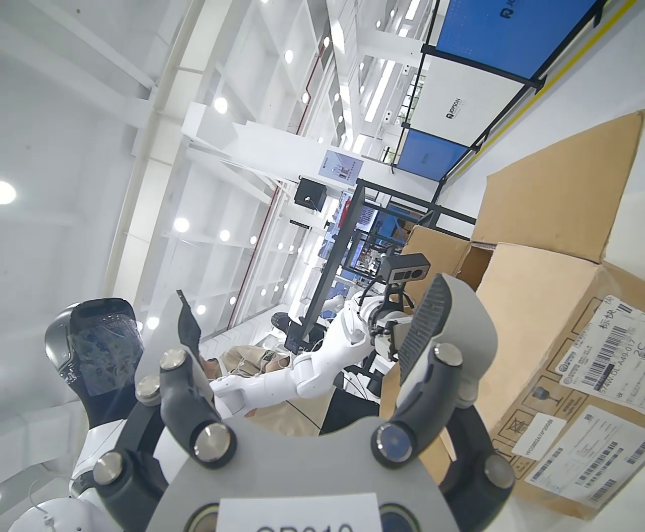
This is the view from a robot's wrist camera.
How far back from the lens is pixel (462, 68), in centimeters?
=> It's roughly 223.7 cm from the lens.
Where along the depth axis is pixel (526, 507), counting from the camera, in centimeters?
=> Roughly 21.3 cm from the viewpoint.
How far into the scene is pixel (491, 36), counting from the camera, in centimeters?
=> I'd estimate 178.4 cm.
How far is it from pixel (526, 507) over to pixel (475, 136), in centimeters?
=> About 395.6 cm, straight-line.
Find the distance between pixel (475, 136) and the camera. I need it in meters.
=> The depth is 3.073 m.
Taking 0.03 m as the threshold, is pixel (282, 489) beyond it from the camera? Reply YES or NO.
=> YES
